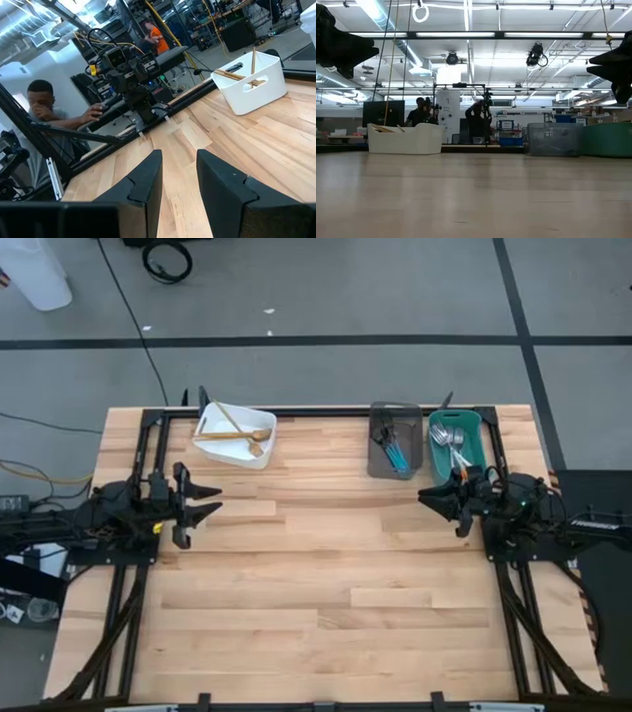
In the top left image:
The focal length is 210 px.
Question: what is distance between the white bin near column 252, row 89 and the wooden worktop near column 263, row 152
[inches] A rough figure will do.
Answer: 6 inches

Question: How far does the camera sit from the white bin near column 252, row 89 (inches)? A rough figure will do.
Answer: 18 inches

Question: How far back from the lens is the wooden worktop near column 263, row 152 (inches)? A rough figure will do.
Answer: 14 inches

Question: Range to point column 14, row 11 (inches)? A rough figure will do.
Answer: 146 inches

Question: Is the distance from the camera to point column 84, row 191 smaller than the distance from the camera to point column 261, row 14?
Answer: yep

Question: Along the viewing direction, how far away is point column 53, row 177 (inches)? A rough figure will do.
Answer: 28 inches

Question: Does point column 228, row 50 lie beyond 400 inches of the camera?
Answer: nope

